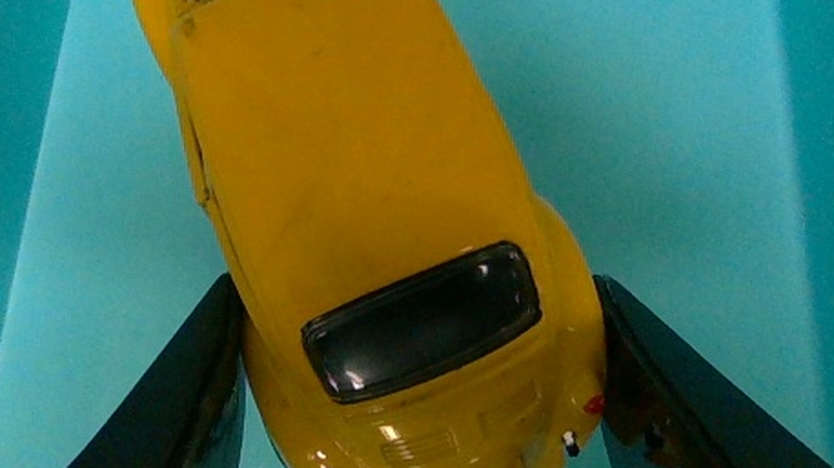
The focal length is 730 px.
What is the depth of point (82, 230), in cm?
20.7
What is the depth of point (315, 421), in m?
0.079
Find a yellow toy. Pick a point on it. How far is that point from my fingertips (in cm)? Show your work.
Where the fingertips would meet: pixel (403, 284), depth ≈ 10.2 cm
Yellow toy: pixel (423, 334), depth ≈ 7.3 cm
Forward = object depth - fingertip depth = 7.3 - 10.2 = -2.9 cm
Right of the fingertips ≈ 0.0 cm
Down from the fingertips ≈ -0.1 cm
Straight-line distance = √(forward² + right² + down²) = √((-2.9)² + 0.0² + (-0.1)²) = 2.9 cm
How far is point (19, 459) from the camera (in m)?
0.192
